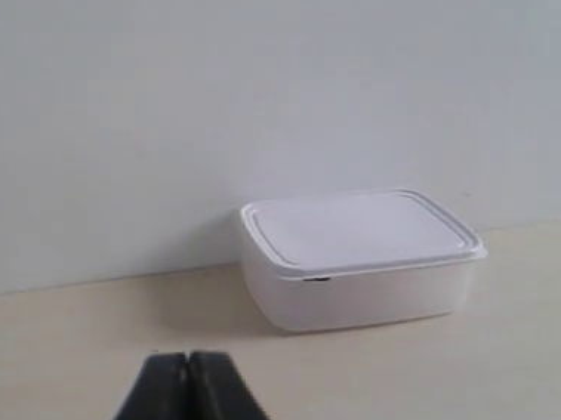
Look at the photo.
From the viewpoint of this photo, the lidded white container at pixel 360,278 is 56.8 centimetres away.
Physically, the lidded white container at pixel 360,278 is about 19.4 centimetres in length.
